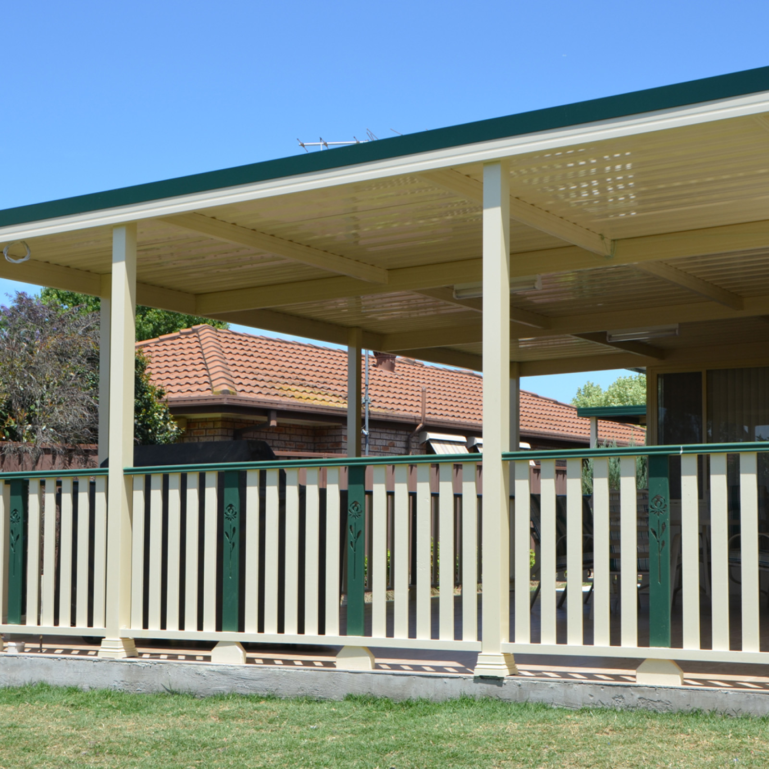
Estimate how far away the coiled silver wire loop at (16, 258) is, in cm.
696.5
